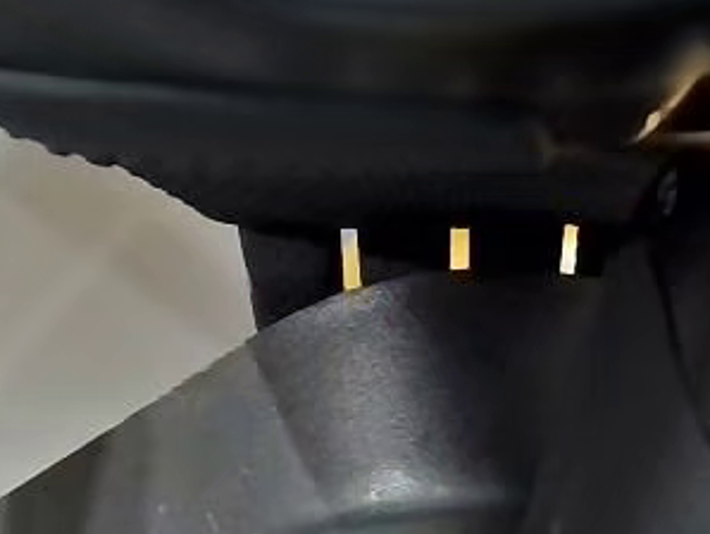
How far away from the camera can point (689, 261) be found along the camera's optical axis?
0.216 ft

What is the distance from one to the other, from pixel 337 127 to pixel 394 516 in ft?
0.150

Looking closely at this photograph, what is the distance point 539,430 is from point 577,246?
0.088 ft

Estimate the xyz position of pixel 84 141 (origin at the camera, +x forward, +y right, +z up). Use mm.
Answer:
(74, -24, 11)

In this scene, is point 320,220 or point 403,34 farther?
point 320,220

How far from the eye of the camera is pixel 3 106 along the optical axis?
71 mm

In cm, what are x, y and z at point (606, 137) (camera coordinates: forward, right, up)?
(6.8, 2.3, 1.2)

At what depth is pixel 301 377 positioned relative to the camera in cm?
9.9

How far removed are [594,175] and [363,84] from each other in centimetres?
3.0

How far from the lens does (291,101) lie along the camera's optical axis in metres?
0.066

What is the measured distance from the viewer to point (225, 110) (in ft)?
0.224

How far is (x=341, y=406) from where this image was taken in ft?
0.307

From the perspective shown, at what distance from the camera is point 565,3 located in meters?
0.057

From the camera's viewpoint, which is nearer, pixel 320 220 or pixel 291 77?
pixel 291 77

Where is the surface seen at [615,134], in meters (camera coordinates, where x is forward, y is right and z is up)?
(0.068, 0.024, 0.012)

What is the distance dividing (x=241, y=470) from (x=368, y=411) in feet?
0.068

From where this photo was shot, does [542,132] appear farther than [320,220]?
No

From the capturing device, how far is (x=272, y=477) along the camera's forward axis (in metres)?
0.095

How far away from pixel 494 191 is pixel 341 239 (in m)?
0.034

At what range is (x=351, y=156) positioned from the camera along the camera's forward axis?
7.2 centimetres

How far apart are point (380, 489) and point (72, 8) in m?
0.057
